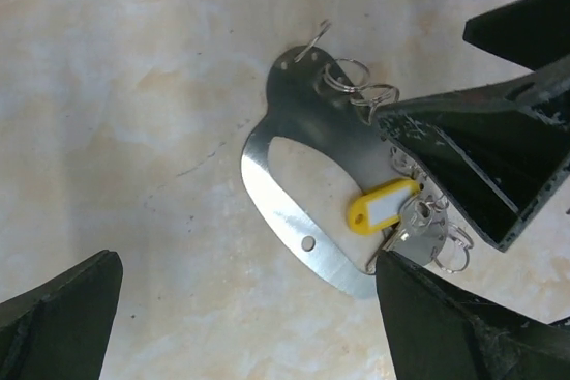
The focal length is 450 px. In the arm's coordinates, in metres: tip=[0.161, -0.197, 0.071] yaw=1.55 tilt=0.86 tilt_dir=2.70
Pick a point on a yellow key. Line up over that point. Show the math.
Yellow key: at (372, 212)
Where the gripper would land: (189, 232)
Gap right in the image ≈ 0.102 m
Gap up in the image ≈ 0.004 m
Image right, in the arm's axes = (cos(yaw), sin(yaw)) = (cos(1.55), sin(1.55)) = (0.021, 1.000)
Image up, in the arm's axes = (-sin(yaw), cos(yaw)) = (-1.000, 0.021)
Move = gap right × image right + gap up × image up = 0.102 × (0.021, 1.000) + 0.004 × (-1.000, 0.021) = (-0.002, 0.102) m
Goal = tip + move = (0.161, -0.197) + (-0.002, 0.102) = (0.159, -0.095) m
Length of the move = √((-0.002)² + 0.102²) = 0.102 m
Lined up already (within 0.02 m)? 0.102 ≥ 0.02, so no
